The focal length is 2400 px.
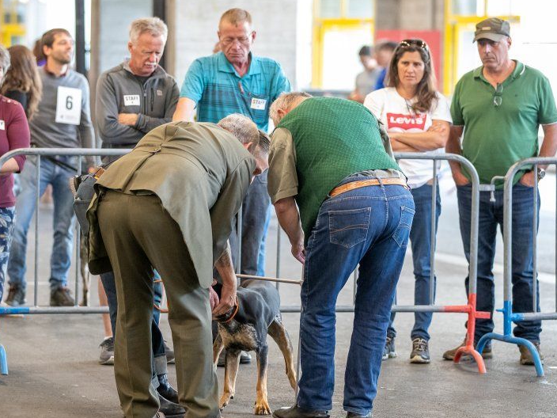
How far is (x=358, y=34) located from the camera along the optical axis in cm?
6139

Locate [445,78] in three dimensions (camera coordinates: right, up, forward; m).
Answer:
(3.90, 3.03, 56.05)

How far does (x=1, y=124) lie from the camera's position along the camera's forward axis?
1390 centimetres

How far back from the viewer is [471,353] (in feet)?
47.0

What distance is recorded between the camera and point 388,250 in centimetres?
1130

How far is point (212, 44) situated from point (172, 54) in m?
0.44

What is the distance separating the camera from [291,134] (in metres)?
11.0

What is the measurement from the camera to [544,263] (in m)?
22.7

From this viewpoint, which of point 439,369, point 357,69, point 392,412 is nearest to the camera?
point 392,412

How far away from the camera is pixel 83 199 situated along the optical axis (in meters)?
11.3

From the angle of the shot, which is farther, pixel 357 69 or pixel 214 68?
pixel 357 69

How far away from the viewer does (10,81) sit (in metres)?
16.5

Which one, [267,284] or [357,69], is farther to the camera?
[357,69]

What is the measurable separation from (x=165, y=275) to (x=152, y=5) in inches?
616

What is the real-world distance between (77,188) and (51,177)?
613cm

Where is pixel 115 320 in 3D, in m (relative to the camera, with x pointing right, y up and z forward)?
(-0.77, -0.53, 11.41)

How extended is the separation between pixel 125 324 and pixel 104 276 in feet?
3.45

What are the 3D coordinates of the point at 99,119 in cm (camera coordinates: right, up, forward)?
(-117, 58, 1565)

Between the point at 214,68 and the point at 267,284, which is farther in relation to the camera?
the point at 214,68

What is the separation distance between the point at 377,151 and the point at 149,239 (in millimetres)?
1420

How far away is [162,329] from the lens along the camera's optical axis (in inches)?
648

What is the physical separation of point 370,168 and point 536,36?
52.2ft

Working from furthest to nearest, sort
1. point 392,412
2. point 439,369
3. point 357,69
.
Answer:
point 357,69, point 439,369, point 392,412
